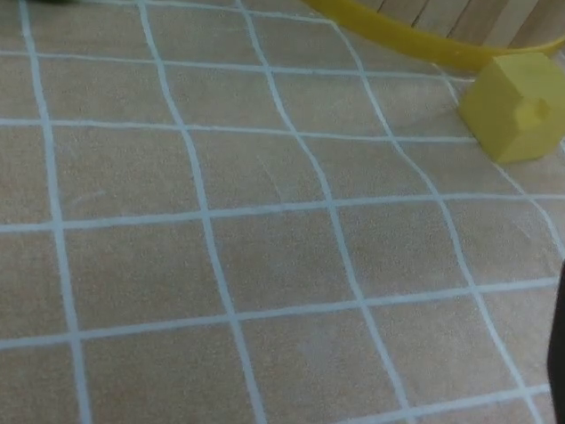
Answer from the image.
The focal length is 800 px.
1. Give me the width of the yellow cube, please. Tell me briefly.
Probably around 49 millimeters.
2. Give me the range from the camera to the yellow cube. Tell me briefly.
Maybe 345 millimeters.
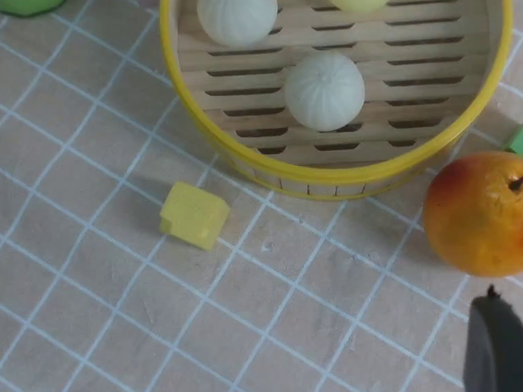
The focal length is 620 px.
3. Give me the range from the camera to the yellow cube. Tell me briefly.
Maybe 402 millimeters.
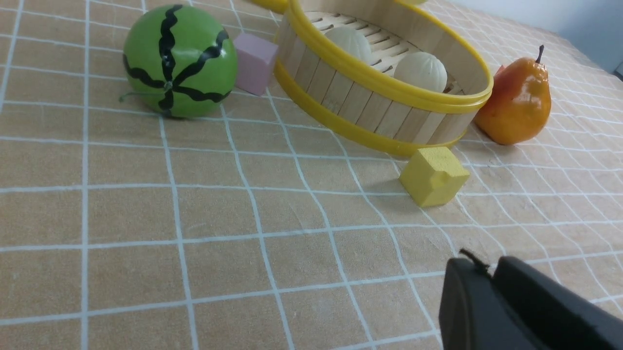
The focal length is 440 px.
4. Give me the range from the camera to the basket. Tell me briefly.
Maybe 372 millimeters.
